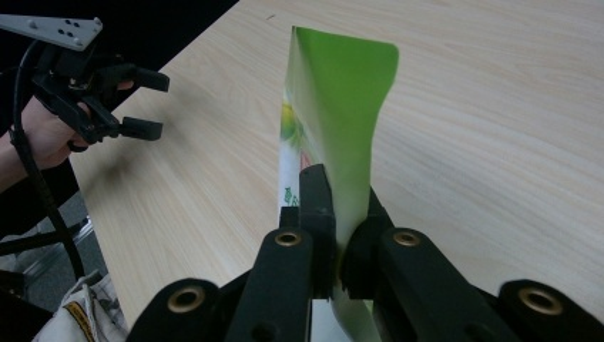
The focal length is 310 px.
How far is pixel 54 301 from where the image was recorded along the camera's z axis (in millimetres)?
1226

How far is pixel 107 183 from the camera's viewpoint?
419mm

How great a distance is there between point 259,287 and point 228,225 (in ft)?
0.867

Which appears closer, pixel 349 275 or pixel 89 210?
pixel 349 275

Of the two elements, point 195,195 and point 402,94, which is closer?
point 402,94

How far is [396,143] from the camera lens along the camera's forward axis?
29.0 centimetres

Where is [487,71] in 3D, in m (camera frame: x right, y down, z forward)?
(0.179, -0.095, 0.293)

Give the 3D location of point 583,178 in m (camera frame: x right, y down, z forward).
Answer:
(0.203, 0.005, 0.221)

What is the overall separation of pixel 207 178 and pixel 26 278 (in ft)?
5.036

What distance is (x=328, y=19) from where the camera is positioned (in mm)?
425

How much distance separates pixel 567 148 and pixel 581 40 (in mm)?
118

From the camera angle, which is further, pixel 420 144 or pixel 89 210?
pixel 89 210

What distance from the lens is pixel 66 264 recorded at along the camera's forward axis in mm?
1300

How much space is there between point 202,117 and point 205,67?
10.9 centimetres

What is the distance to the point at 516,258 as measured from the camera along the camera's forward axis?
211mm

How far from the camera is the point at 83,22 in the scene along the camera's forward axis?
0.304 metres

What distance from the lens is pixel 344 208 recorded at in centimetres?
8.4

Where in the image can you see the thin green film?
[342, 113]
